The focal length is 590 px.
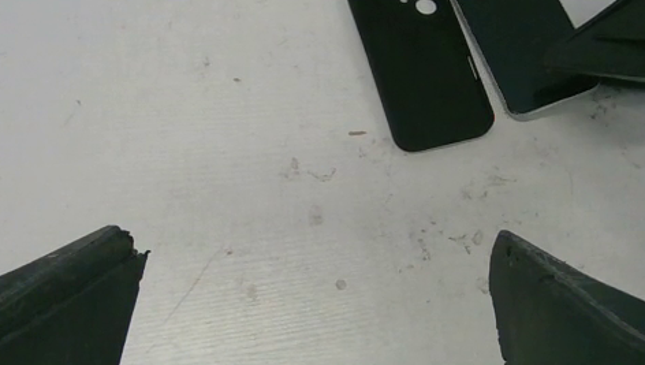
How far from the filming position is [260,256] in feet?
1.298

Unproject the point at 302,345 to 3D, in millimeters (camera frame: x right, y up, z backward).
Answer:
(-12, -103, -378)

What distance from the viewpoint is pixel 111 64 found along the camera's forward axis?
44.0 centimetres

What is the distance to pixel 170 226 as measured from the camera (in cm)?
40.0

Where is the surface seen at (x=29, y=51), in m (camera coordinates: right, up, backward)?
(-0.219, 0.098, -0.442)

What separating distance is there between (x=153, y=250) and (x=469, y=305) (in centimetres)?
21.2

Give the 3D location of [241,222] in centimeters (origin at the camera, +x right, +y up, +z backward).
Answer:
(-5.5, -2.7, -40.3)

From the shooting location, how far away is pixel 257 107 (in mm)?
433

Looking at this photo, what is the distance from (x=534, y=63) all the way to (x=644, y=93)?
8.9cm

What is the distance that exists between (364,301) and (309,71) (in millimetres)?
174

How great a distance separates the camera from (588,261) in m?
0.402

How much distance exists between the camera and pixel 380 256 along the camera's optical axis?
39.9cm

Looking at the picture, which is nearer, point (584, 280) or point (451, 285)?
point (584, 280)

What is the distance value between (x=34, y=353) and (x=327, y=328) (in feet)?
0.961

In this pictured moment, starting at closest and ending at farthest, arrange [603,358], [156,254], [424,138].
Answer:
[603,358], [156,254], [424,138]

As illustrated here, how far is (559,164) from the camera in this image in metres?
0.426

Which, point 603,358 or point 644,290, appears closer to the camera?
point 603,358

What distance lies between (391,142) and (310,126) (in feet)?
0.195

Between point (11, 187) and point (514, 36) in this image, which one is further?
point (514, 36)

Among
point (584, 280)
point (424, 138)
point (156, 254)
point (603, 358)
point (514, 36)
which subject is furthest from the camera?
point (514, 36)

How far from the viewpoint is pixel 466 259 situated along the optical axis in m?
0.400

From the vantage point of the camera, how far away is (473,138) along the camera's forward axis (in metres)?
0.426

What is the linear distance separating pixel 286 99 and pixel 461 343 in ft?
0.685
